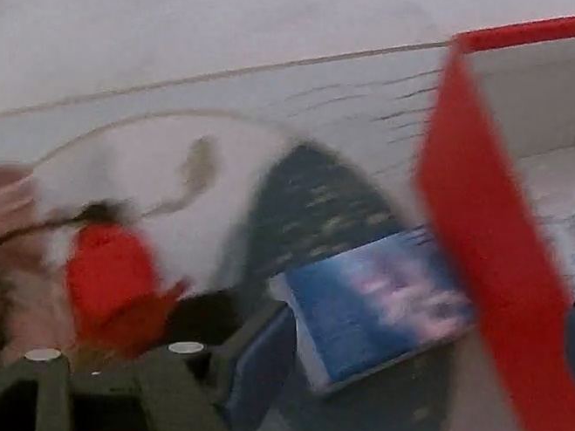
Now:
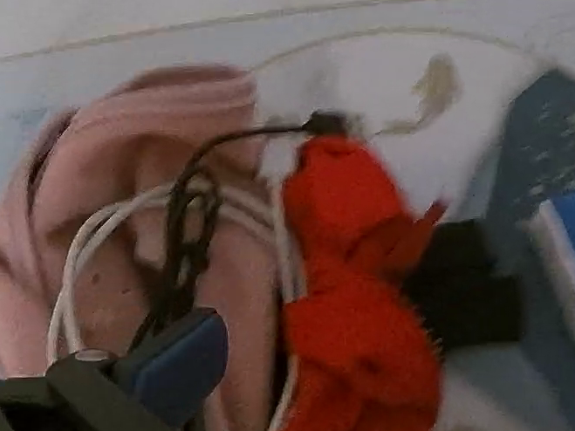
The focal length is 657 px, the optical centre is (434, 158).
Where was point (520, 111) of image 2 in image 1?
[272, 185]
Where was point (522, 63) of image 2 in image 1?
[277, 138]
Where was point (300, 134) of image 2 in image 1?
[73, 225]
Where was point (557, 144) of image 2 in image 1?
[304, 214]
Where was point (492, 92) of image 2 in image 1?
[248, 169]
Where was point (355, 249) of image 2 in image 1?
[113, 327]
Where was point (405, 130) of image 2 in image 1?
[170, 209]
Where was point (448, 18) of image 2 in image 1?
[214, 99]
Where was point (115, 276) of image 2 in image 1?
out of view
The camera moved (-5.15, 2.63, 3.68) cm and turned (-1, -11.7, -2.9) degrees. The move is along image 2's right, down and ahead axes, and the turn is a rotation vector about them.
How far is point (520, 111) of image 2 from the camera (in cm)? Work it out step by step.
Same point in image 1: (272, 185)
Lens distortion: small
Corrected for the turn = (272, 185) rotated by (1, 11.7, 2.9) degrees = (408, 168)
Disparity in x = 408 - 520 = -112 px
Pixels from centre = 408 - 434 = -26 px
Depth = (focal length × move right - pixels from centre × move ahead) / disparity = (657 × (-5.15) - (-26) × 3.68) / (-112) = (-3383.55 - (-95.68)) / (-112) = -3287.87 / (-112) = 29.4 cm
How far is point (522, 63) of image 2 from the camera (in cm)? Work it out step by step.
Same point in image 1: (277, 138)
Lens distortion: small
Corrected for the turn = (277, 138) rotated by (1, 11.7, 2.9) degrees = (415, 123)
Disparity in x = 415 - 522 = -107 px
Pixels from centre = 415 - 434 = -19 px
Depth = (focal length × move right - pixels from centre × move ahead) / disparity = (657 × (-5.15) - (-19) × 3.68) / (-107) = (-3383.55 - (-69.92)) / (-107) = -3313.63 / (-107) = 31.0 cm
